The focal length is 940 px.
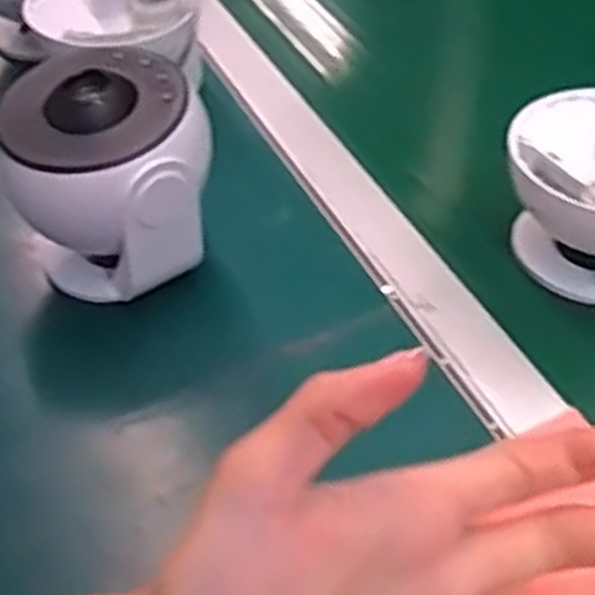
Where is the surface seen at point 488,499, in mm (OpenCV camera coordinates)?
(51, 54, 262)

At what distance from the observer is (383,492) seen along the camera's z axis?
252 mm

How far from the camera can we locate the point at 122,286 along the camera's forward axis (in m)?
0.529

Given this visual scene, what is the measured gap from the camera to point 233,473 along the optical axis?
9.23 inches

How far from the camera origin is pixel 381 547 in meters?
0.249

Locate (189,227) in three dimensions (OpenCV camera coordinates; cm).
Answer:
(-6.0, -3.9, 51.6)

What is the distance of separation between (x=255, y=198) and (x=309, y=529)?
1.262 ft

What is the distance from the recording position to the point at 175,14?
2.034 feet

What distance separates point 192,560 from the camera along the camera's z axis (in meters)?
0.232

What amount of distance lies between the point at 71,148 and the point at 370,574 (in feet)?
1.008

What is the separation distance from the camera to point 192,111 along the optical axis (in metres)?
0.498

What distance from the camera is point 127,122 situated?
486 mm

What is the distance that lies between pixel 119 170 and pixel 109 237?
4.4 centimetres

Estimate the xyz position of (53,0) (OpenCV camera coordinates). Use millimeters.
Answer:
(-174, -211, 652)

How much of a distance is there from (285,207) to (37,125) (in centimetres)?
17.4

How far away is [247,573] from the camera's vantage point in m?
0.234
